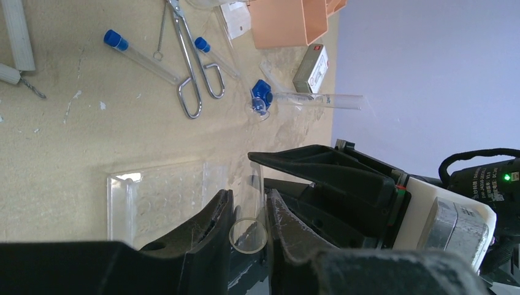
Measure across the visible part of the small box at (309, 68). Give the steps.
Real span ≈ 5.7 cm
Endpoints: (300, 64), (324, 74)
Span in pixels = √((324 − 300)² + (74 − 64)²) = 26 px
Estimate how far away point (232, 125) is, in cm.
39.5
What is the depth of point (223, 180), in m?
0.40
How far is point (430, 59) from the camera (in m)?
0.61
